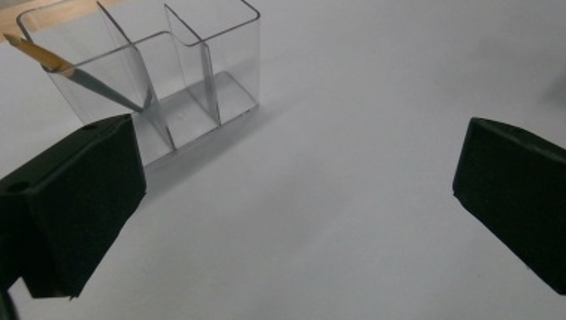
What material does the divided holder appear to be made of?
Clear plastic
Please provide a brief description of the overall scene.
Two dark gripper fingers extend into view from the left and right above a plain white surface. Toward the upper left stands a transparent divided holder containing a single slender, pencil-like item. The rest of the surface is largely empty.
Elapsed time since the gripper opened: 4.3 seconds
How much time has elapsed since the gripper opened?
A total of 4.3 seconds has elapsed since the gripper opened.
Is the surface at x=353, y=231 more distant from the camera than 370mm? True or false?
false
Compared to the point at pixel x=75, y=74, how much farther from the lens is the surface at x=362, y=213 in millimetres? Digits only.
73
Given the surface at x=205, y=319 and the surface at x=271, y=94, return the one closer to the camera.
surface at x=205, y=319
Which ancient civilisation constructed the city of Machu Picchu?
The Inca civilisation
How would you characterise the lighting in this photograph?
Dim and soft, with faint shadows
